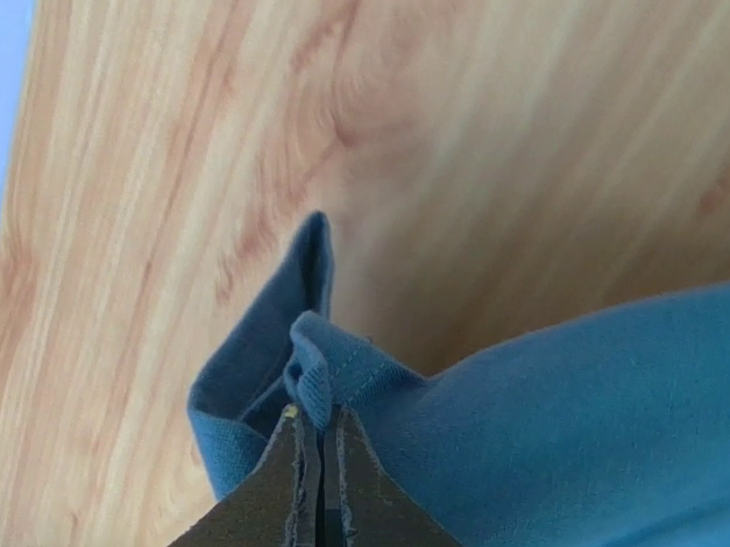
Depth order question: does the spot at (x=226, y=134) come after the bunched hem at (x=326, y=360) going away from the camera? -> Yes
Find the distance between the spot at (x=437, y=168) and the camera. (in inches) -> 9.7in
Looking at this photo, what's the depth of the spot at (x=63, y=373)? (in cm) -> 36.8cm
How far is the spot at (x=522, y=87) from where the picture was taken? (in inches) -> 8.9in
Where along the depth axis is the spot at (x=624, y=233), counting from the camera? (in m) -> 0.223m
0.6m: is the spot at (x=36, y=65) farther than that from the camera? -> No
